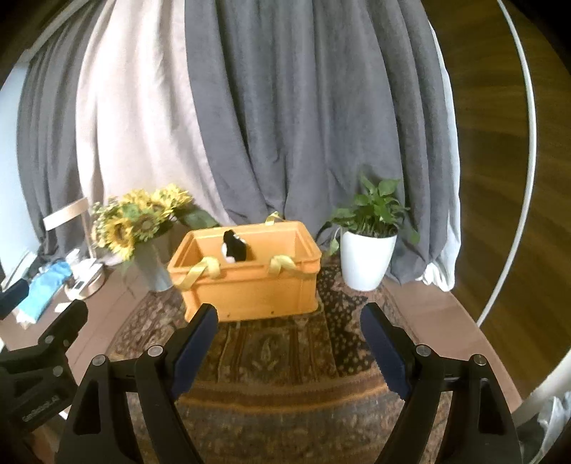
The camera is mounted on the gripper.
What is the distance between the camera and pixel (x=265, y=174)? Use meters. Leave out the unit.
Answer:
0.558
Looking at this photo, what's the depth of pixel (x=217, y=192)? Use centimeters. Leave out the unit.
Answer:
65.4
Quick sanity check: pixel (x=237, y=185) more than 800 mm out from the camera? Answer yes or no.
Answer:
No
